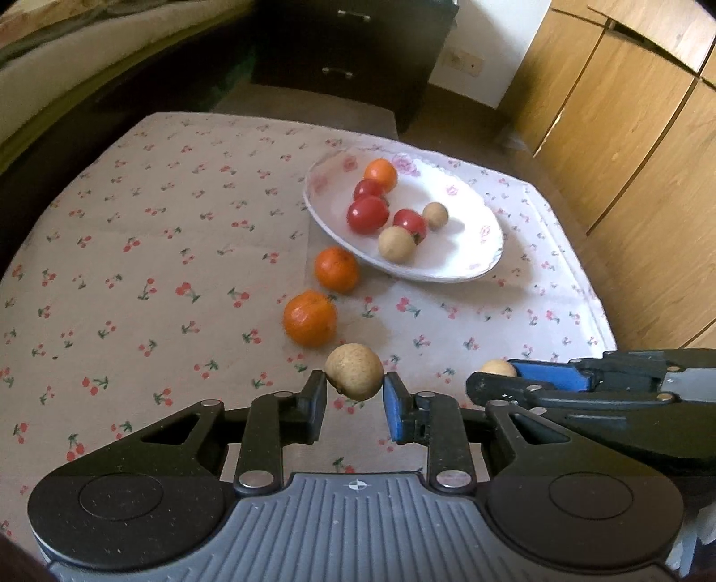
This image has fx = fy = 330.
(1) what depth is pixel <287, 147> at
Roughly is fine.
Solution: ~35 centimetres.
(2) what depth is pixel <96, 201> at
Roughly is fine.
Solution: ~23 centimetres.
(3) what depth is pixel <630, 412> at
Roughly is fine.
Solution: ~8 centimetres.
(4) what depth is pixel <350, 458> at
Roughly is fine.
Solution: ~18 centimetres.
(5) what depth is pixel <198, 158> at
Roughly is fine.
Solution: ~30 centimetres.
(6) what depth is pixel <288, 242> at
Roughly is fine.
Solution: ~26 centimetres.
